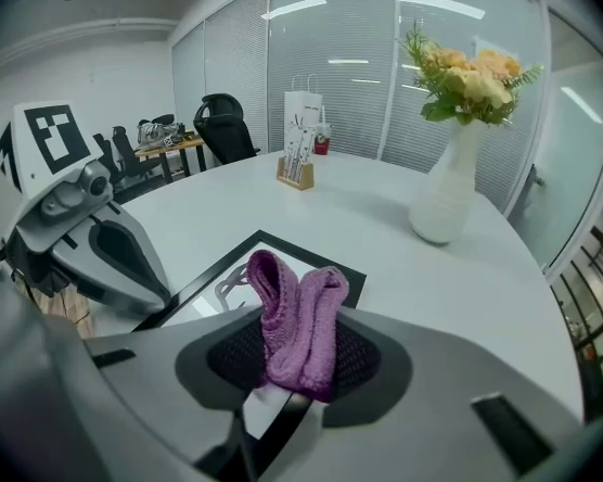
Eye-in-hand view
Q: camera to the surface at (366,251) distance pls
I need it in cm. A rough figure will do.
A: 23 centimeters
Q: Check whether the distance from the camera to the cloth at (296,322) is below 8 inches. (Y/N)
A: Y
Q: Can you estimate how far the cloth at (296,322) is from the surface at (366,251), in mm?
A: 170 millimeters
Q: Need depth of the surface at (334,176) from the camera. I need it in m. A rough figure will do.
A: 0.47 meters
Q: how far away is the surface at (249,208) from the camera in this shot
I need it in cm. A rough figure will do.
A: 30 centimeters
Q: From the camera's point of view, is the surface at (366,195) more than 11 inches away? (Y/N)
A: Y
